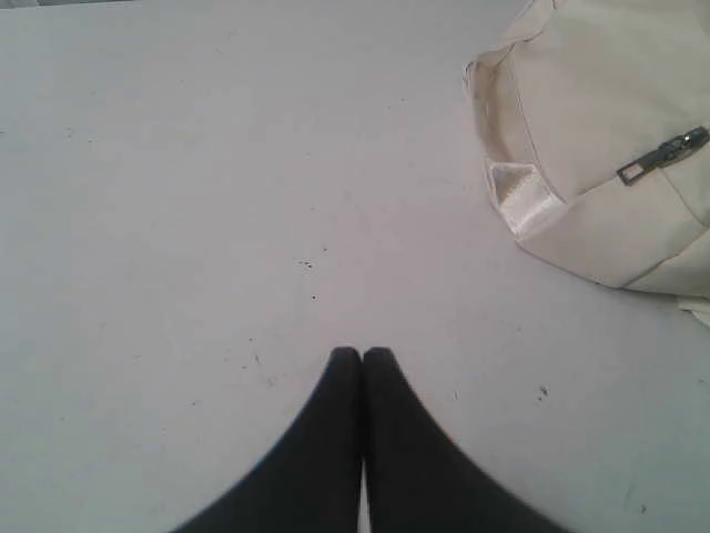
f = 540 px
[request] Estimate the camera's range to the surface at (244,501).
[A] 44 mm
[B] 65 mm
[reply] [B]
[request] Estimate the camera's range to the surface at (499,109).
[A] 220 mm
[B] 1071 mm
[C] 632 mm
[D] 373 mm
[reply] [D]
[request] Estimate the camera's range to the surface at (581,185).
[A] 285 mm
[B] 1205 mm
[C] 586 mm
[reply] [A]
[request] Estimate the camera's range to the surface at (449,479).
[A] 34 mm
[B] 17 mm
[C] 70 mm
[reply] [C]
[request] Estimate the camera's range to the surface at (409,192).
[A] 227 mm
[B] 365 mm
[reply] [B]
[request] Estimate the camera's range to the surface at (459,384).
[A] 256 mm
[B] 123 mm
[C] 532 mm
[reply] [A]
